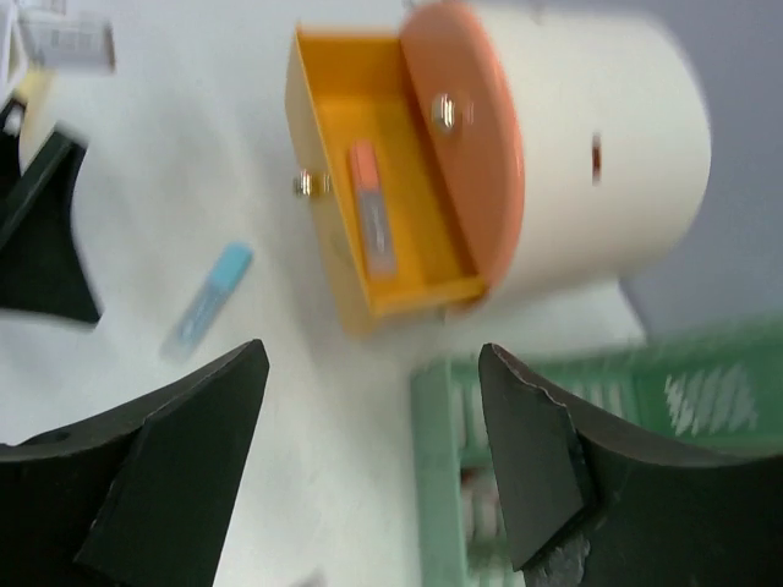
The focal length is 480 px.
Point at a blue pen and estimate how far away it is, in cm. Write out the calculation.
Location: (226, 274)
Edge pixels: (172, 358), (245, 245)
Apparent span = √((245 − 172)² + (358 − 245)²) = 135 px
True span ≈ 11.6 cm
Distance from the camera = focal length × true span / apparent span = 480 × 11.6 / 135 = 41.2 cm
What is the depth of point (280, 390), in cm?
41.8
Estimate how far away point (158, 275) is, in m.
0.422
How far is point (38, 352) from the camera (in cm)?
38.0
